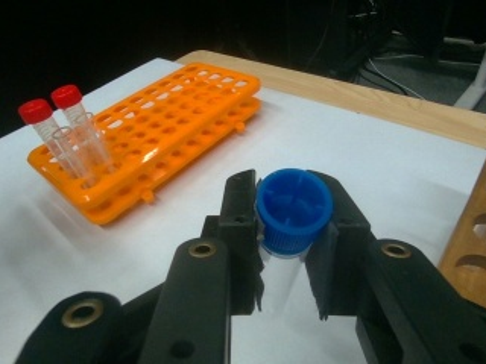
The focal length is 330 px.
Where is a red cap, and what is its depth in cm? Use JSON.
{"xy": [35, 111], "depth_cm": 24.7}
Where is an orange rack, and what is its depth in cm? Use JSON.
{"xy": [172, 120], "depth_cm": 34.6}
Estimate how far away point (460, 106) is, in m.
1.364
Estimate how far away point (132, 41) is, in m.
1.179
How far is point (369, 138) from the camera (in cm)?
35.7
